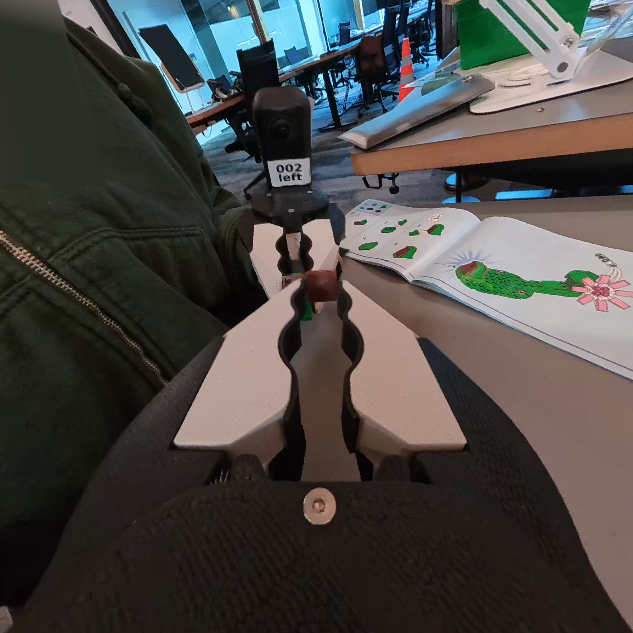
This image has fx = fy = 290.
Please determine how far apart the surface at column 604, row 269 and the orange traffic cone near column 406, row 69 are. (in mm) About 2956 mm apart.
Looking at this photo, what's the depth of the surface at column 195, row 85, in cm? The depth is 219.5 cm.
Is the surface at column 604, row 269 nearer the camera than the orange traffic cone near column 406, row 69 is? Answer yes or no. Yes.
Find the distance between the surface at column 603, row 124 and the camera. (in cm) The depth is 25.8 cm.
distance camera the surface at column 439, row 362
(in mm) Approximately 85 mm.
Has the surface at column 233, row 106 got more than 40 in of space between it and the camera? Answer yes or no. Yes.
